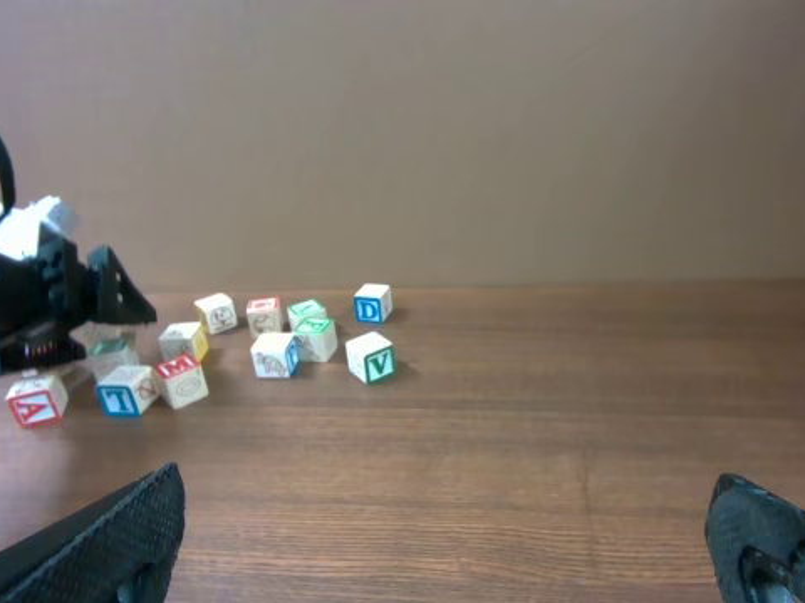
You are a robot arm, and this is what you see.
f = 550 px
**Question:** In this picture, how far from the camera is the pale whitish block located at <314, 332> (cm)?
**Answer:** 48.8 cm

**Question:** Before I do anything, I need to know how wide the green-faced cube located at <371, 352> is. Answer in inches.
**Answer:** 1.5 in

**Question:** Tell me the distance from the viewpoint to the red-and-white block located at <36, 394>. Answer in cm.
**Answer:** 41.8 cm

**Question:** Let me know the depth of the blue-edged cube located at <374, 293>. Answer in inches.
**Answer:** 21.6 in

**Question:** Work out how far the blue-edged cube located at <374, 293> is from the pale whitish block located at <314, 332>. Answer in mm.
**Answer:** 84 mm

